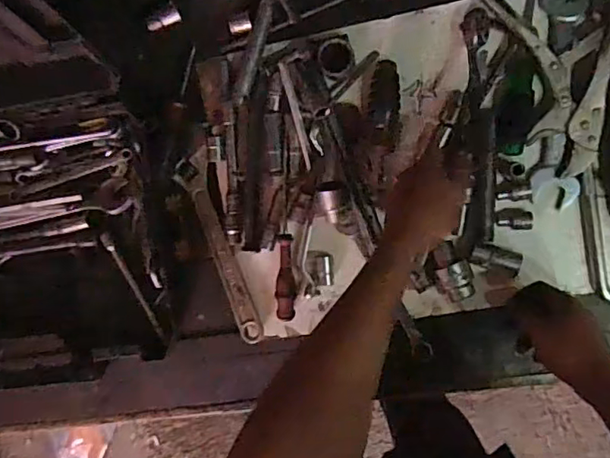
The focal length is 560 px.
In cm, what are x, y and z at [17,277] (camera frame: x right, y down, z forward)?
(-37.6, 6.4, 73.0)

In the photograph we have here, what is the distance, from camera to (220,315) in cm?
72.6

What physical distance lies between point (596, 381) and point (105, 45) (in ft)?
2.060

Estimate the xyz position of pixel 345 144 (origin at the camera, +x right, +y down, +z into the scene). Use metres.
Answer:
(0.048, -0.099, 0.655)

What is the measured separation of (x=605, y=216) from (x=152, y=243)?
532 millimetres

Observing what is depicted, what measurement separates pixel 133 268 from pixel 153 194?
0.320ft

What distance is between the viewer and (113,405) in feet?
2.442

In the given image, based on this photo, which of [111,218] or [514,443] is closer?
[111,218]

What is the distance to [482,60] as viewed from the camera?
634 millimetres

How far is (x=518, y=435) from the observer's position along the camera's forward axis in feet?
4.317

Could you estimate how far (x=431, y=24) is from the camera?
0.641m

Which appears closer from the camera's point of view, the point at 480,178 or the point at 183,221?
the point at 480,178

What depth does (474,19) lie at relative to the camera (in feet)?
2.050

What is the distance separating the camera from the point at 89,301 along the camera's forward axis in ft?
2.375

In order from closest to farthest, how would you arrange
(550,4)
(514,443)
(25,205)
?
(550,4)
(25,205)
(514,443)

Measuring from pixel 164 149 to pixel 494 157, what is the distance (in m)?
0.390

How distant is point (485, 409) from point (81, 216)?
106.6 cm

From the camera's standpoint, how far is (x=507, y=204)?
2.137 ft

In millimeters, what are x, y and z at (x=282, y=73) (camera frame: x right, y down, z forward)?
(-26, -178, 637)

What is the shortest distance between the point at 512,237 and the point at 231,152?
347 millimetres

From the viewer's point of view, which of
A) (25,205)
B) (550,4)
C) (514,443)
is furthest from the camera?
(514,443)

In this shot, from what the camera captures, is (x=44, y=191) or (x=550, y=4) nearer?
(x=550, y=4)

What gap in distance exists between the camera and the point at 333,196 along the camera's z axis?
65.5cm
